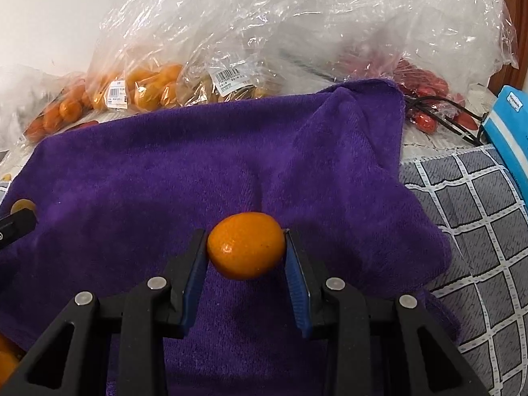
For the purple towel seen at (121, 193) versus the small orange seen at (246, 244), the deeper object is the purple towel.
